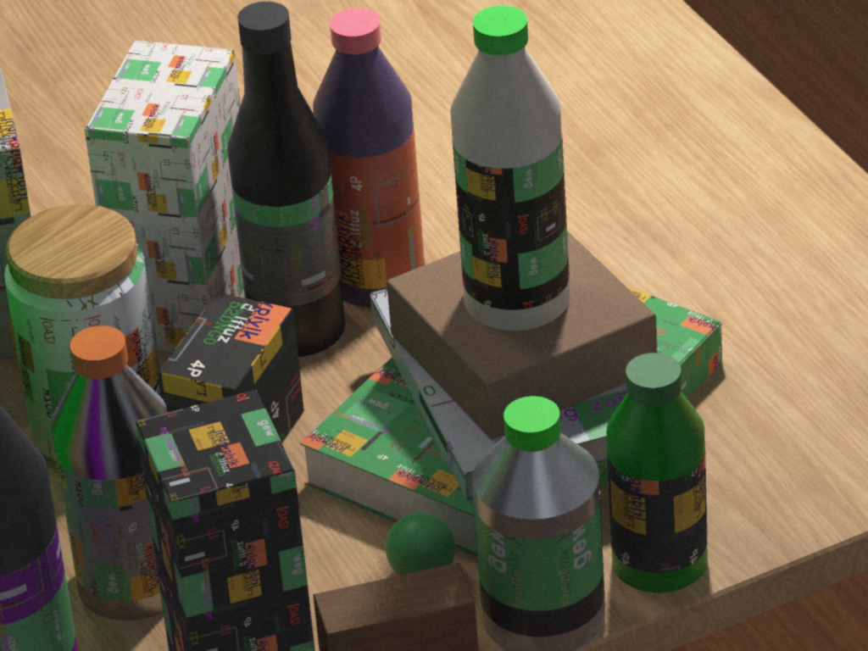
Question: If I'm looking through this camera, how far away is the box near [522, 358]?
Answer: About 2.14 m.

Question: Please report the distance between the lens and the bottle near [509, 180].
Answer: About 2.10 m.

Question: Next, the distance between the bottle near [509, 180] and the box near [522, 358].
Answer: About 0.11 m.

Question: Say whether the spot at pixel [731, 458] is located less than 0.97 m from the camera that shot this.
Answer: Nope.

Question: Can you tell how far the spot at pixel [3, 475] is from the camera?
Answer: About 1.92 m.

